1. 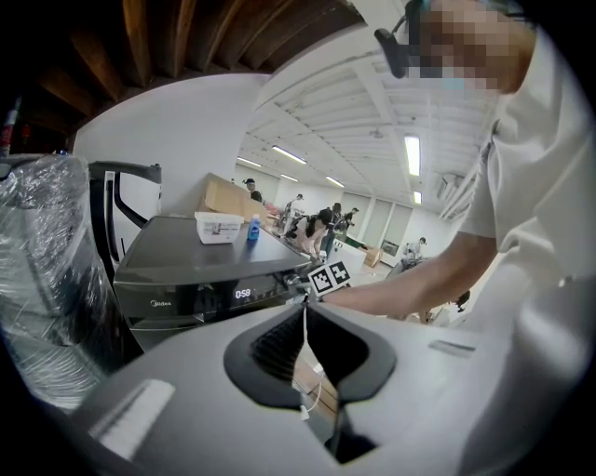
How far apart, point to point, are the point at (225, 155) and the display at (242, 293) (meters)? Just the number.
1.66
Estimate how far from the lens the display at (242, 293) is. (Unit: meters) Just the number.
0.34
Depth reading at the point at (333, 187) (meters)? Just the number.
4.69
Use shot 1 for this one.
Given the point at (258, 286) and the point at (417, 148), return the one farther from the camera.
point at (417, 148)
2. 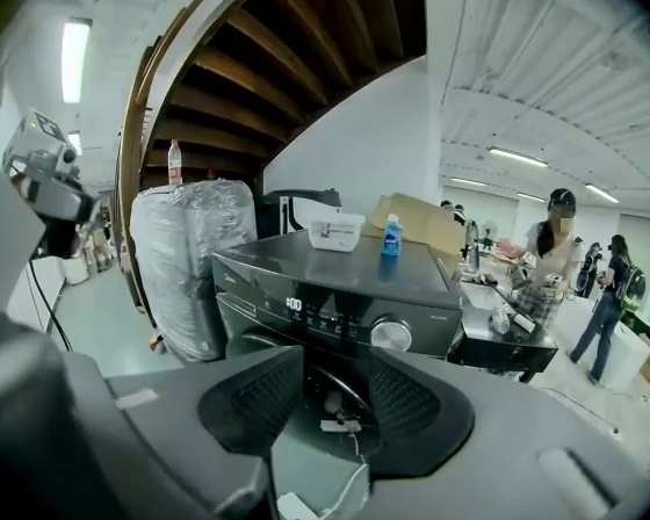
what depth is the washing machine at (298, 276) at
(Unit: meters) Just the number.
0.31
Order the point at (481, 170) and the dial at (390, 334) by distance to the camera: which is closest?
dial at (390, 334)
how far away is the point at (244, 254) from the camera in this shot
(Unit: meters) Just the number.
0.43
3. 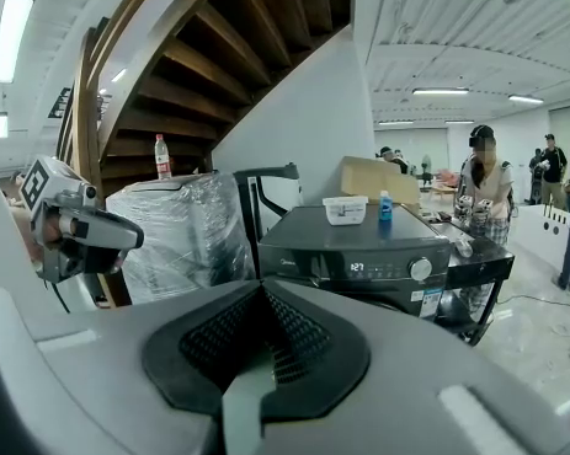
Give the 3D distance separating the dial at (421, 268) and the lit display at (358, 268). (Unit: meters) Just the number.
0.18
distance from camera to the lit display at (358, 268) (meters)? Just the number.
0.52
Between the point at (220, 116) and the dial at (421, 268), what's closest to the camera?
dial at (421, 268)
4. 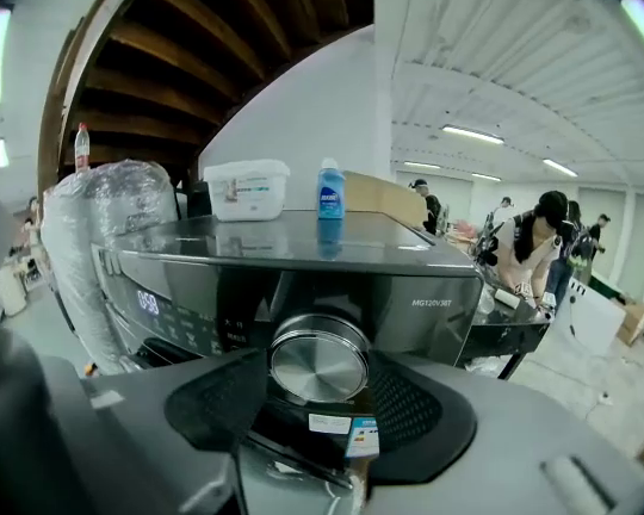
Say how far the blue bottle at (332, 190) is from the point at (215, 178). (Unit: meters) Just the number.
0.22
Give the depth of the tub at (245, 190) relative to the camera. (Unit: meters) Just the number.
0.30
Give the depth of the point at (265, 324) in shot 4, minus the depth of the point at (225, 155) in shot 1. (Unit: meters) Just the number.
-1.26
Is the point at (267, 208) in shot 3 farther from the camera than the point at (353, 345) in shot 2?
yes
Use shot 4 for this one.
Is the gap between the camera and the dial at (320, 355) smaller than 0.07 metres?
no
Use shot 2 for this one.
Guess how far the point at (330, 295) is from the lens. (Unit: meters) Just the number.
0.28
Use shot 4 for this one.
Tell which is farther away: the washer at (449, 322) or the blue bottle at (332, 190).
blue bottle
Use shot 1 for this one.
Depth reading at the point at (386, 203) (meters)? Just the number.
4.21
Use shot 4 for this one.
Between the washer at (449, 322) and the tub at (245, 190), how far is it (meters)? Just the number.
0.34
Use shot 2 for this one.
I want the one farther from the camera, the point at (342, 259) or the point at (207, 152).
point at (207, 152)
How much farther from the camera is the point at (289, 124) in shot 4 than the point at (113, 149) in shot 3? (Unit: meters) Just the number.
0.41
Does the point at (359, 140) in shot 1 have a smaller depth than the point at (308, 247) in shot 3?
no
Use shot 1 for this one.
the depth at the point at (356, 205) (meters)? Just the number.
4.64
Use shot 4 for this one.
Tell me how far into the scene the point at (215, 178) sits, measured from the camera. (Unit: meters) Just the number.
0.30
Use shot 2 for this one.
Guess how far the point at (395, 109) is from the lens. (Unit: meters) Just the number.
1.22
